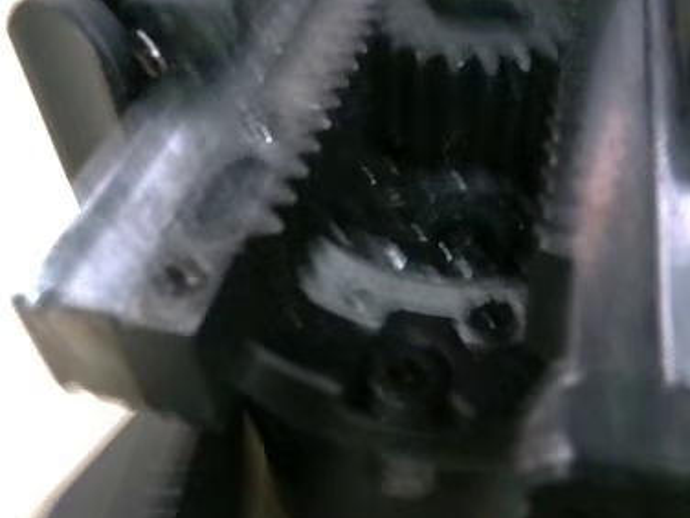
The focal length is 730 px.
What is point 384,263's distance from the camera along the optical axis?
0.058 m

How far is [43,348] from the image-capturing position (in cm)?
4.8

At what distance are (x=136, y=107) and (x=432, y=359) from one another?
28 millimetres

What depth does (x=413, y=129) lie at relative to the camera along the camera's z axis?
6.2cm

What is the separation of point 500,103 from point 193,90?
0.024 m

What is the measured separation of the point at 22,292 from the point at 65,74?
1.8 centimetres

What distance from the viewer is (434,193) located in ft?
0.204

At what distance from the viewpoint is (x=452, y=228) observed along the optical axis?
0.060 meters

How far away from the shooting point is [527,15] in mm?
62

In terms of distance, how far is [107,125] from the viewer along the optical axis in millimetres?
55

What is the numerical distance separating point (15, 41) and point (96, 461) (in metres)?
0.038

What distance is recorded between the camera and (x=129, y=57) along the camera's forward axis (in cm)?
5.4

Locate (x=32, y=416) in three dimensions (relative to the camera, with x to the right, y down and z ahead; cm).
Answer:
(-4.2, 2.1, 9.7)

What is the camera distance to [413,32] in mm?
60

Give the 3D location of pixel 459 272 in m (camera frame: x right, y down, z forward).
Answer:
(0.009, 0.001, 0.058)

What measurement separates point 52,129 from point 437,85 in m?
0.031

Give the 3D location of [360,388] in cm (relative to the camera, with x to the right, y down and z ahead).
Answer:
(0.1, 0.9, 5.3)
